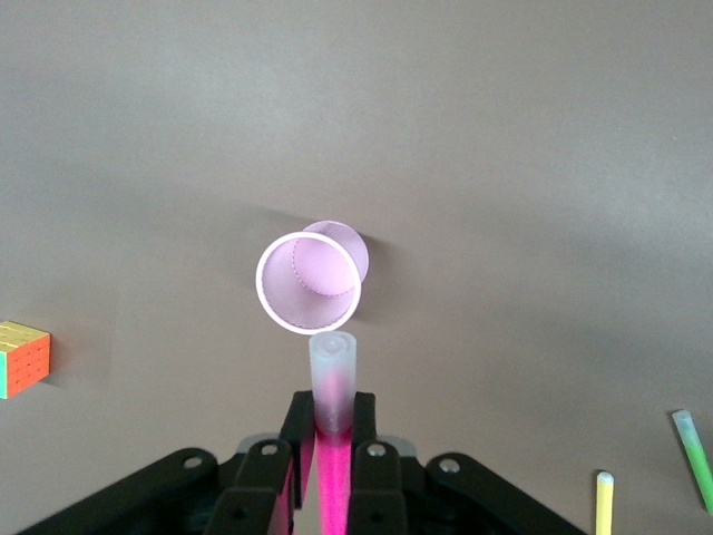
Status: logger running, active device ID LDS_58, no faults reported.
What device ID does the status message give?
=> LDS_58
Relative to the camera, is the point at 569,36 farther off than the point at 440,358? Reply YES or NO.
=> NO
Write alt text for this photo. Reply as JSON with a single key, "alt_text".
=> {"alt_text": "A black robot gripper holds a pink marker near a pale purple cup on a grey surface, with a colour cube to the left and yellow and green markers to the right."}
Is the pink marker at 332,385 more remote from the camera than the pink cup at 269,302? Reply YES or NO.
=> NO
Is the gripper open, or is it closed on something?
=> Closed on something
Would you say the point at 233,487 lies more than 0.15 meters from where the camera is? Reply YES or NO.
=> NO
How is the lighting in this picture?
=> The lighting is soft and somewhat dim, with faint shadows on the grey surface.
Tell me how far into the scene the point at 183,437 sits, measured from the camera.
=> Approx. 0.541 meters
